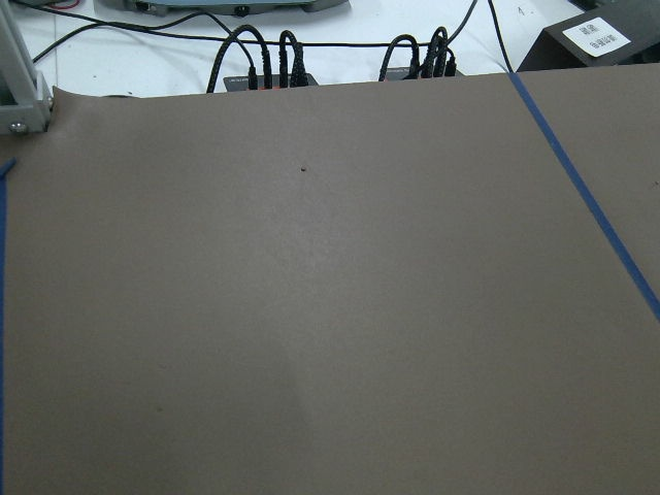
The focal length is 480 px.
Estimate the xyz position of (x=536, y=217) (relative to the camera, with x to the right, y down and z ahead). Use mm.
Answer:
(151, -21, 351)

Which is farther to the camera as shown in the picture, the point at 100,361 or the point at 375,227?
the point at 375,227

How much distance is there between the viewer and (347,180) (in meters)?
0.335

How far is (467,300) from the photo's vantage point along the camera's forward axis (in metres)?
0.305

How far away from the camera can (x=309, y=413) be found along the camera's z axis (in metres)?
0.252

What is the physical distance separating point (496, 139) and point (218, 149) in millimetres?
220

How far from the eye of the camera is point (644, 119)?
435 mm

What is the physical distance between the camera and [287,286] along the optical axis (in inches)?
11.27

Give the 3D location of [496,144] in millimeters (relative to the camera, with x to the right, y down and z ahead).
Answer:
(132, -81, 382)

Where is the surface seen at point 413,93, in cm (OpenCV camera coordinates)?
(6.7, -12.6, 39.4)

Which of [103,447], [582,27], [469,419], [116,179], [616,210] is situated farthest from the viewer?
[582,27]

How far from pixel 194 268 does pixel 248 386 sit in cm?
7.6

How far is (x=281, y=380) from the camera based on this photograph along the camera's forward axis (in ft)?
0.845

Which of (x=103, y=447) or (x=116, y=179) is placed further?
(x=116, y=179)

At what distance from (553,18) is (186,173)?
2.054 feet

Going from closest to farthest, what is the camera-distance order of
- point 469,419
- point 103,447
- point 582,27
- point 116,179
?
point 103,447 < point 469,419 < point 116,179 < point 582,27

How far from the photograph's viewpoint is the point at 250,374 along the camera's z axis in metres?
0.256

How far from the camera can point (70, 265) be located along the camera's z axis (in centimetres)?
26.7

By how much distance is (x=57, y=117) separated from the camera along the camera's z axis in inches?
12.18

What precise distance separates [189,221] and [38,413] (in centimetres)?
12.8

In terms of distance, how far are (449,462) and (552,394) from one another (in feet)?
0.261

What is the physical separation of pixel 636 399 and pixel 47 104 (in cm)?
40.8

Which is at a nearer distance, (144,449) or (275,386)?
(144,449)
